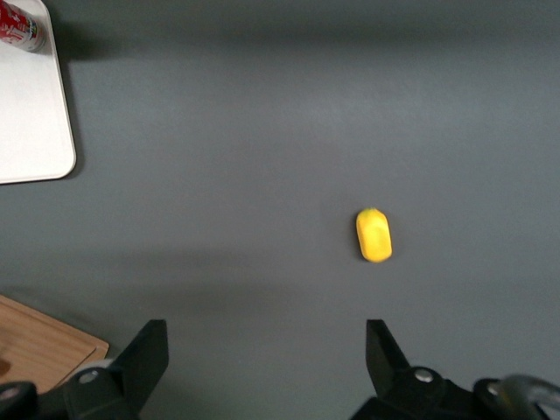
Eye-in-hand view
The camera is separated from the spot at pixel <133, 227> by 53.5 cm.
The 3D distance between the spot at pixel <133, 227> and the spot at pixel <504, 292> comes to 60.9 cm.
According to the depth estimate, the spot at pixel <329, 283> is 54.5 cm from the camera.
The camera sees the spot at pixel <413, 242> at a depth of 53.4 cm.
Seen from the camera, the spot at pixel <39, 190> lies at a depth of 52.8 cm.
